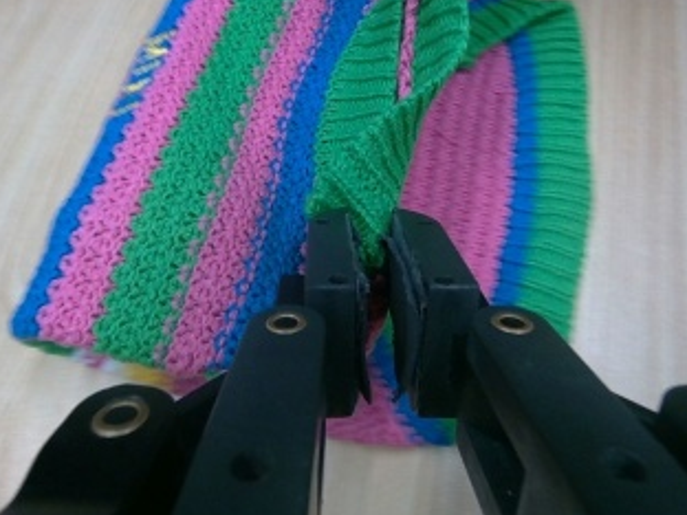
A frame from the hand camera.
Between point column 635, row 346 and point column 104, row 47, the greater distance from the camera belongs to point column 104, row 47.
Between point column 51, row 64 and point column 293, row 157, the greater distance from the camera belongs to point column 51, row 64.
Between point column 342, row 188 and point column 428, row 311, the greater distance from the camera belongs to point column 342, row 188.
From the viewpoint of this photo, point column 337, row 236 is 9.3cm away.
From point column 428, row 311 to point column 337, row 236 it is 2.5cm.
